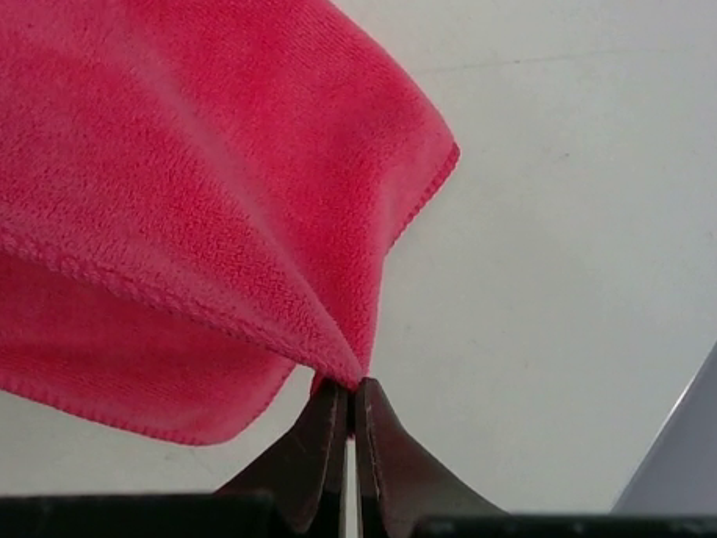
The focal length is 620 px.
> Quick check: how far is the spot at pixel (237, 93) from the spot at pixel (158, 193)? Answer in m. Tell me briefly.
Roughly 0.053 m in a straight line.
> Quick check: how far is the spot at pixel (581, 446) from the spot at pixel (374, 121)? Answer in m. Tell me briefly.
Roughly 0.222 m in a straight line.
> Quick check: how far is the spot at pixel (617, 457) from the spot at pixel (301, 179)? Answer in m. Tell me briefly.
Roughly 0.262 m in a straight line.
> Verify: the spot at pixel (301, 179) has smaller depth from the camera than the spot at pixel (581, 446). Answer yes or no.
Yes
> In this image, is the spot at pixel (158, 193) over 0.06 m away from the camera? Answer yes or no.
Yes
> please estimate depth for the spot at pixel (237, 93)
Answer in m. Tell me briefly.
Estimated at 0.192 m.
